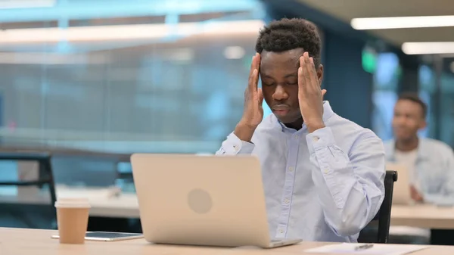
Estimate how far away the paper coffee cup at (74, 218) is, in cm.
187.1
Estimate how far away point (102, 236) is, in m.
2.06
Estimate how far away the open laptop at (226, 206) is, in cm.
176.3
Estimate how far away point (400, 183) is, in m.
4.21
